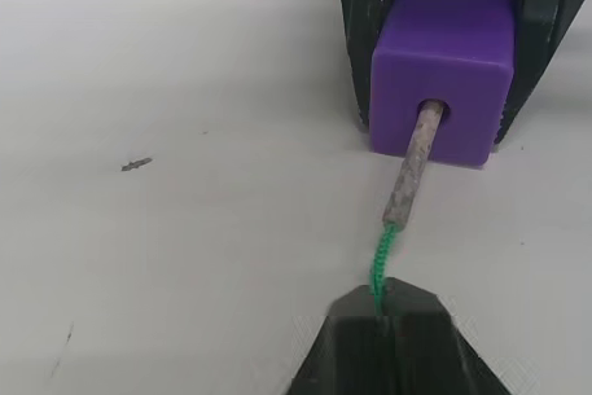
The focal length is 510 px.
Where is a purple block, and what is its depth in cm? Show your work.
Location: (446, 40)
Opposite edges: (372, 67), (509, 82)
Apparent span = √((509 - 372)² + (82 - 67)²) = 138 px
Physical span ≈ 2.9 cm
Depth = focal length × physical span / apparent span = 510 × 2.9 / 138 = 10.7 cm
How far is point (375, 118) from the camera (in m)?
0.119
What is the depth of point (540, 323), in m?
0.100
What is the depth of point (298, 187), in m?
0.121
